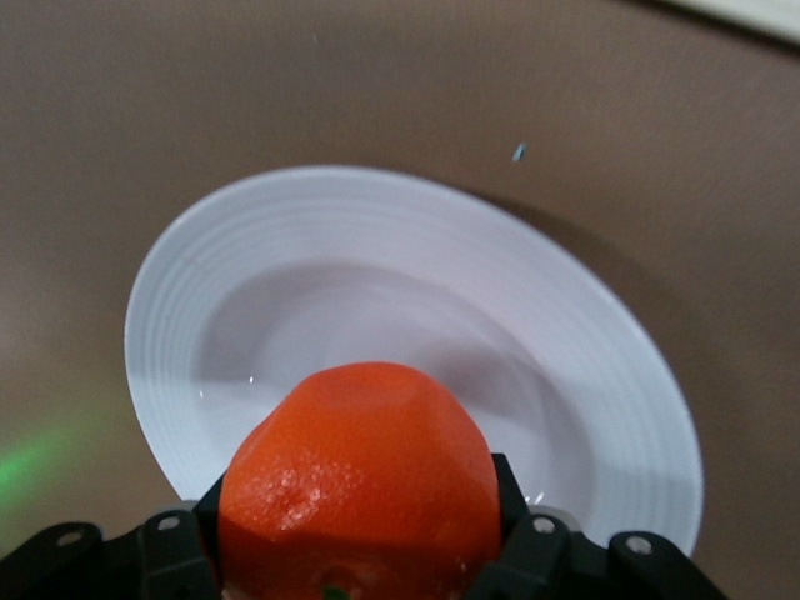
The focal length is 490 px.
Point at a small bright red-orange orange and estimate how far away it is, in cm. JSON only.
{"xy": [361, 481], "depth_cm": 11.0}
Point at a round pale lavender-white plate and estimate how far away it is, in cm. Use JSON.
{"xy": [374, 238], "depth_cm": 15.1}
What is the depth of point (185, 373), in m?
0.203
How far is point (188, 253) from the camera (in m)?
0.172
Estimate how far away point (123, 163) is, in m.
0.203
